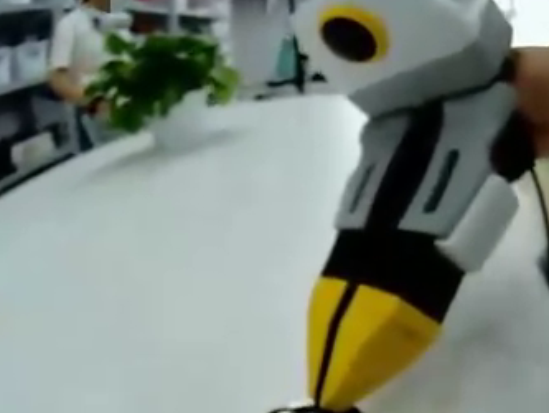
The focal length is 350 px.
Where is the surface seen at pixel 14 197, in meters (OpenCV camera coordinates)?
(-0.701, -0.060, 0.753)

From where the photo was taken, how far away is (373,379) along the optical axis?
101 millimetres

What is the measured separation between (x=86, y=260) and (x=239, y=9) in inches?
206.71

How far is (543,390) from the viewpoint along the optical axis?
0.388ft

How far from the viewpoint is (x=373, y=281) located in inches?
4.49

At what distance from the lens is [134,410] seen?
5.87 inches

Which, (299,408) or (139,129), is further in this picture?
(139,129)

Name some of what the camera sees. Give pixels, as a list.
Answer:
- person (79, 35)

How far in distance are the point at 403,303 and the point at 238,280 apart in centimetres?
17.1

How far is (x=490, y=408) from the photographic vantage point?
120mm

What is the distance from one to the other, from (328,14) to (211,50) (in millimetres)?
680

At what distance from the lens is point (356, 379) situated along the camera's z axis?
10.2cm

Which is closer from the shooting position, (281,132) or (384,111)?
(384,111)

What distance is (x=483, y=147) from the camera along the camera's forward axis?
9.9cm

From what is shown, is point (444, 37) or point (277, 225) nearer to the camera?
point (444, 37)

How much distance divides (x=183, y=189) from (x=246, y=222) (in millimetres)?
175

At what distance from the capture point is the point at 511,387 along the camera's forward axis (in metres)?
0.13

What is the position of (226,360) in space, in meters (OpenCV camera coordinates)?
(-0.028, 0.084, 0.178)
